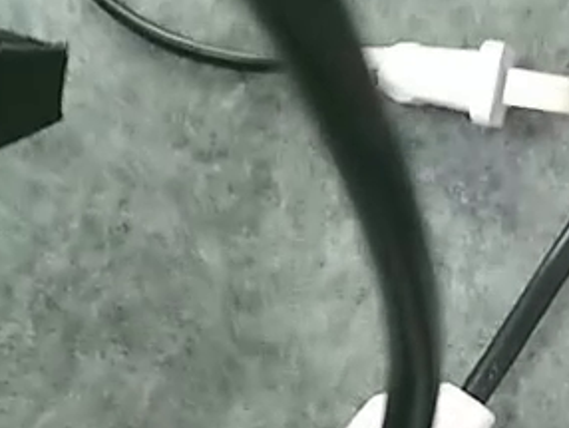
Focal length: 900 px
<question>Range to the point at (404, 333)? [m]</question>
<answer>0.114m</answer>
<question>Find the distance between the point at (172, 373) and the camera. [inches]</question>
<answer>6.8in</answer>
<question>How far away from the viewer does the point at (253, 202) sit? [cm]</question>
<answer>17.6cm</answer>
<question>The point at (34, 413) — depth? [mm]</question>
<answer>174mm</answer>
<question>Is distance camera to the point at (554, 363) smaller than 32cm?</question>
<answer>yep</answer>
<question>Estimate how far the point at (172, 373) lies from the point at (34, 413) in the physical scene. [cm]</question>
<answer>2.6cm</answer>
